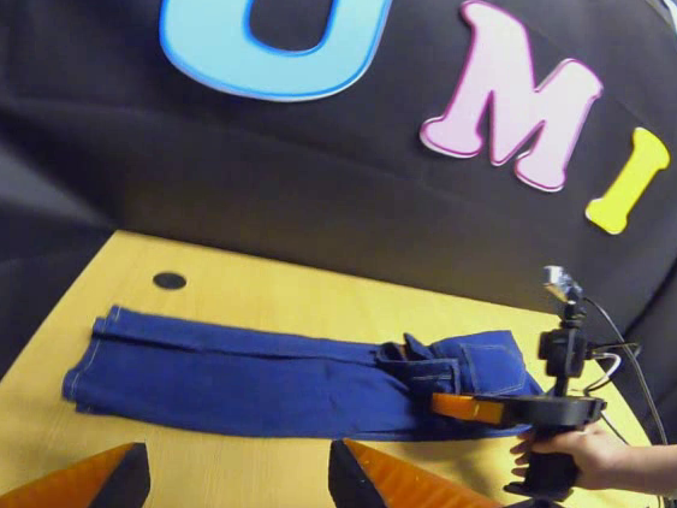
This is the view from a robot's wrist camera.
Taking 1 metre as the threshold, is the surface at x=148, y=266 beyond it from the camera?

No

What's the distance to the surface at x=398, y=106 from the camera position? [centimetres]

55.2

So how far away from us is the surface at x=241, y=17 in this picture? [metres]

0.414

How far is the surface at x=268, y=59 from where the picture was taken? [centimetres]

46.3

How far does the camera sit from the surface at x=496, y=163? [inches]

25.2

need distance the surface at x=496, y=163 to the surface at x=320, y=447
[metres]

0.582

